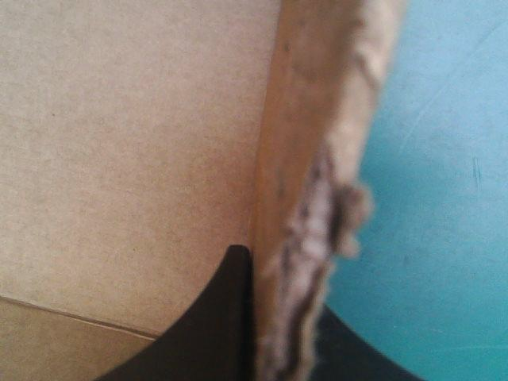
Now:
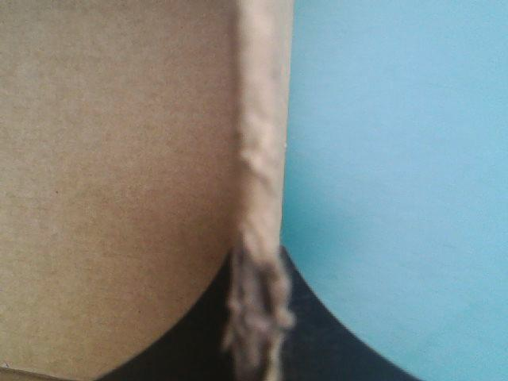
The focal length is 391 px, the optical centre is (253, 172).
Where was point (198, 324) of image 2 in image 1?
on the gripper
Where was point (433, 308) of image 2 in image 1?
out of view
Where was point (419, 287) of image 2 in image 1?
out of view
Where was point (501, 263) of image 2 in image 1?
out of view
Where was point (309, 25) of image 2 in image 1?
out of view
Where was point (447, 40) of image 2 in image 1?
out of view
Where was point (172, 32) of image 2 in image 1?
out of view
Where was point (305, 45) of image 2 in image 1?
out of view
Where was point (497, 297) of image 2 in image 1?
out of view
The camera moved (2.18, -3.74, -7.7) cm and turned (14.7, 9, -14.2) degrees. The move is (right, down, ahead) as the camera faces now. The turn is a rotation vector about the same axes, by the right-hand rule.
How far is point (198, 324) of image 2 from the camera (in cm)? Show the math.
In image 1: it moves with the camera, so can't triangulate
Estimated depth ≈ 7.7 cm
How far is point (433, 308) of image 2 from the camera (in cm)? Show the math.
In image 1: out of view, so can't triangulate
Estimated depth ≈ 21.1 cm
